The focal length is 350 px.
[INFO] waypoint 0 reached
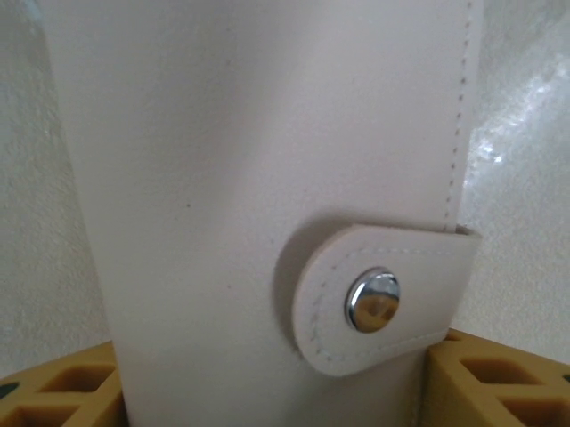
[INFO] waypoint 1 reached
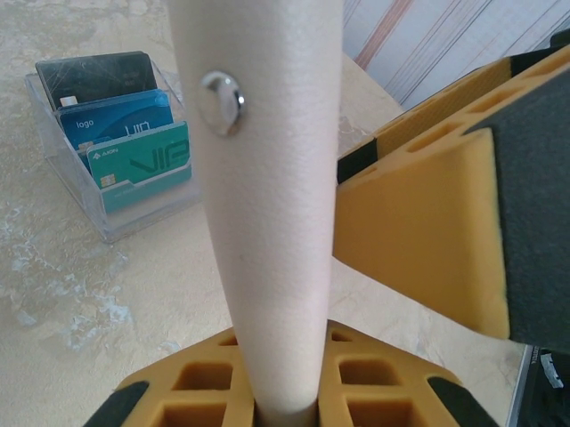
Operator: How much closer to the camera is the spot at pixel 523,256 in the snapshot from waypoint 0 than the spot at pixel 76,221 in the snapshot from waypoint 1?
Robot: 17.7 centimetres
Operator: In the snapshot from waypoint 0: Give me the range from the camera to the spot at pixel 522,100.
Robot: 7.7 centimetres
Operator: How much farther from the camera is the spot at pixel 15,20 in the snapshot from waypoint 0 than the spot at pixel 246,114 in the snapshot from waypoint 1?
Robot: 3.5 centimetres
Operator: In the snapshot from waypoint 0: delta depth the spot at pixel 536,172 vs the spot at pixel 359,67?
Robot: 3.2 centimetres
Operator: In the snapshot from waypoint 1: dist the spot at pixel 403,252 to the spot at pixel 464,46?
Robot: 66.5 centimetres
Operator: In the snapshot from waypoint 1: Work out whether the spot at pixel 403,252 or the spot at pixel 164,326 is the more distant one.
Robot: The spot at pixel 164,326
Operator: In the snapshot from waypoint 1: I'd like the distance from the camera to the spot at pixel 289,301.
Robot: 4.5 centimetres
